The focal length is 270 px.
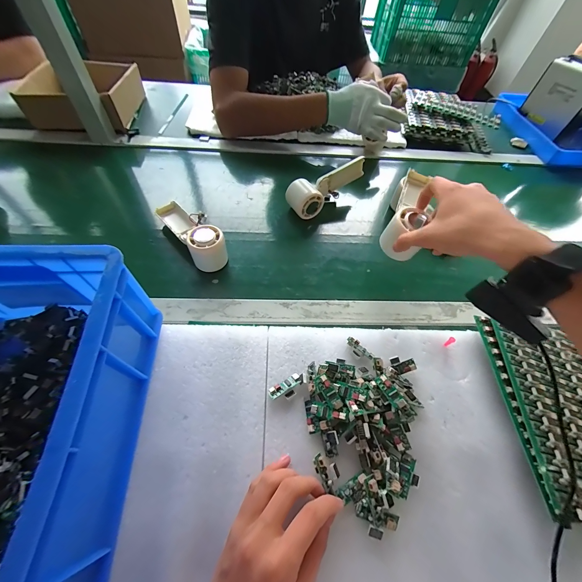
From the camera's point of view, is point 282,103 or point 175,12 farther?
point 175,12

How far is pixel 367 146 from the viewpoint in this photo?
661mm

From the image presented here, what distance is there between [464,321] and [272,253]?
32.5 cm

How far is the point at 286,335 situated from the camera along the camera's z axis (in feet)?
1.161

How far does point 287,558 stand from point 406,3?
2.706 metres

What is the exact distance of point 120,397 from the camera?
0.280 meters

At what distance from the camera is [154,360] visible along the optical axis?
0.328 meters

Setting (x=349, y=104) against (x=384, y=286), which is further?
(x=349, y=104)

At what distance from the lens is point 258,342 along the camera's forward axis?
345mm

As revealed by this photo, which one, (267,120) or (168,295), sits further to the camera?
(267,120)

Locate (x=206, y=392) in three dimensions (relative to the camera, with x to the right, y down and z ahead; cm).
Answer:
(-9.6, 11.6, 31.1)

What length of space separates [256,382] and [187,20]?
260.9cm

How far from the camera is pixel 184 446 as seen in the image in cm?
28.1

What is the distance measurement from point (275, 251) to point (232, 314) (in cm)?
14.1

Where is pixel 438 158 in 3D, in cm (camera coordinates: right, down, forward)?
(37.3, -33.4, 68.9)

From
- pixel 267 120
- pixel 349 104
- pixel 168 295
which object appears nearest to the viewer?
pixel 168 295

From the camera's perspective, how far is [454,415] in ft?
1.046

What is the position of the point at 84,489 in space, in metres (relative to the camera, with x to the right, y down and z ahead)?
(-0.171, 0.164, 0.226)

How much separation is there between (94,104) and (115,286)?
54.6 cm

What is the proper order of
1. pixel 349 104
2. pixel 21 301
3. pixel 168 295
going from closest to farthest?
pixel 21 301
pixel 168 295
pixel 349 104

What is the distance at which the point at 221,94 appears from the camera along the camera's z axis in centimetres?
62.3

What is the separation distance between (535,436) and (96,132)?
87.3 centimetres

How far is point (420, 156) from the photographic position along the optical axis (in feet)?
2.275
